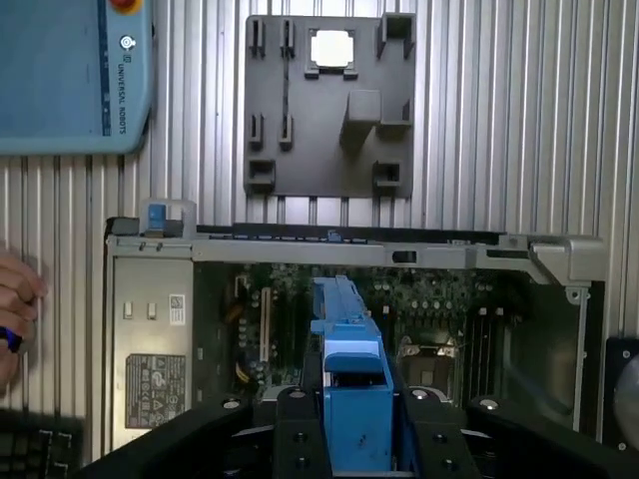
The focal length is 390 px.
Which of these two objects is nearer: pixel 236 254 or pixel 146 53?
pixel 236 254

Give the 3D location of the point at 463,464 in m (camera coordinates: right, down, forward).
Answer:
(0.028, 0.043, 0.075)

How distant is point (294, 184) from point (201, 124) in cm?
13.6

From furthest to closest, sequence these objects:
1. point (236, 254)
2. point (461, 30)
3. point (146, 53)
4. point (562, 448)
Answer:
1. point (461, 30)
2. point (146, 53)
3. point (236, 254)
4. point (562, 448)

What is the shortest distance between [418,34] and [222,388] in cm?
47.4

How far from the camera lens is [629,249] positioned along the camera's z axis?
0.49 m

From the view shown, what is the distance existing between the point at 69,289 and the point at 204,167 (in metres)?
0.23

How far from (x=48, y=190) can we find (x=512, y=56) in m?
0.60

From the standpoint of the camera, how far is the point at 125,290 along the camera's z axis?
0.32 meters

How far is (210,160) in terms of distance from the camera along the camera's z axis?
1.578 feet

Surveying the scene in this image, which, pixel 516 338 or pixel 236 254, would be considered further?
pixel 516 338

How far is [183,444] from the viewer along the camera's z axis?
8.4 cm

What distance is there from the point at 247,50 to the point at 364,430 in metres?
0.47

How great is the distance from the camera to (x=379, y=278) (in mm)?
472

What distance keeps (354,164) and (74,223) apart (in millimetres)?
358

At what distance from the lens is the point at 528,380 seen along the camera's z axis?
0.42 m

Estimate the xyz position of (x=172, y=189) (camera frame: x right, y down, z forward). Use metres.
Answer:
(-0.180, -0.068, 0.481)

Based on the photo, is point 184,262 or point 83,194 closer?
point 184,262

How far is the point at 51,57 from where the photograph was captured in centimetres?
45.0

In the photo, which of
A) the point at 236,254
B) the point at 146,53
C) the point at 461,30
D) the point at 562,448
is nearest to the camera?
the point at 562,448

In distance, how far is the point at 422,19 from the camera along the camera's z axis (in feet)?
1.57

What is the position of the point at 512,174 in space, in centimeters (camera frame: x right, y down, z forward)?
(24.0, -8.7, 48.4)

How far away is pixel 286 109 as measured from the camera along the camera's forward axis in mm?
466
